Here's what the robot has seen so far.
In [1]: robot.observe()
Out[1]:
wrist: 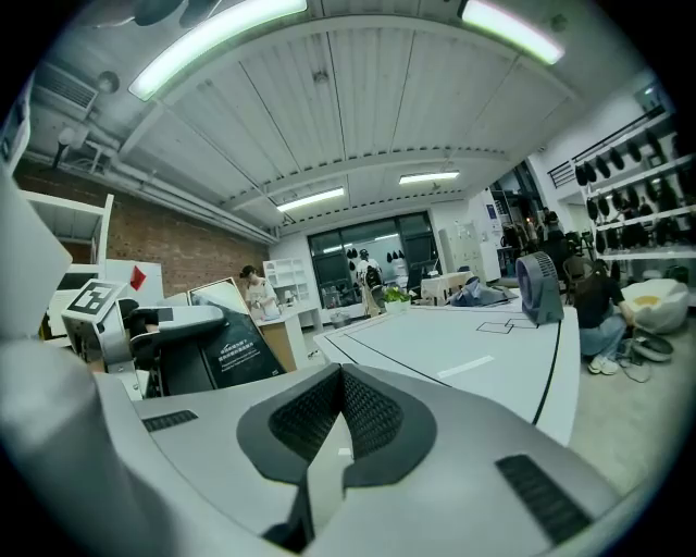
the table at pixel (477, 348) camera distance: 1.0 feet
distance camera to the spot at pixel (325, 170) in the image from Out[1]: 7.6 feet
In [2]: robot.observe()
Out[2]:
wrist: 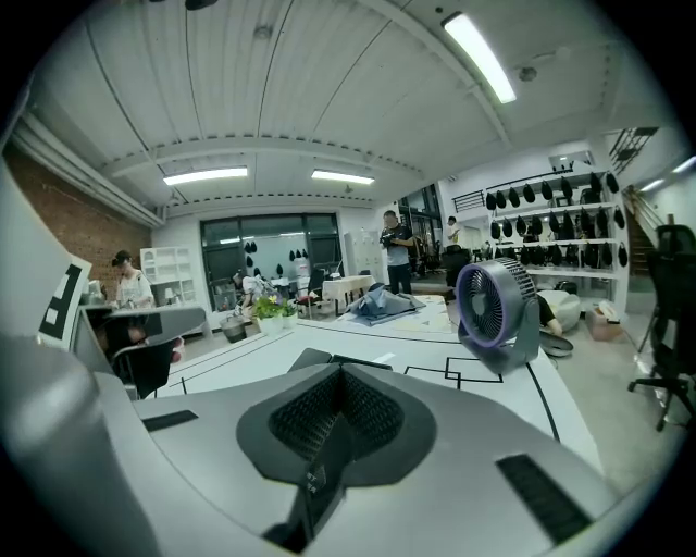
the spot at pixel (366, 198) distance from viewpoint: 15.3 feet
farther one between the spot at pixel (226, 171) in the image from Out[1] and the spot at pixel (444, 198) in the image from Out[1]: the spot at pixel (444, 198) in the image from Out[1]
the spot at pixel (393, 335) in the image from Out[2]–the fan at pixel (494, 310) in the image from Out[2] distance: 0.8 feet
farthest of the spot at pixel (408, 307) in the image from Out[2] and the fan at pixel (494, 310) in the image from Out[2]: the spot at pixel (408, 307) in the image from Out[2]
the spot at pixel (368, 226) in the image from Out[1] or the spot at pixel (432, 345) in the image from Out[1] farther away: the spot at pixel (368, 226) in the image from Out[1]
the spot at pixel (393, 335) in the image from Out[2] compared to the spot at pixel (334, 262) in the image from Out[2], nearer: the spot at pixel (393, 335) in the image from Out[2]
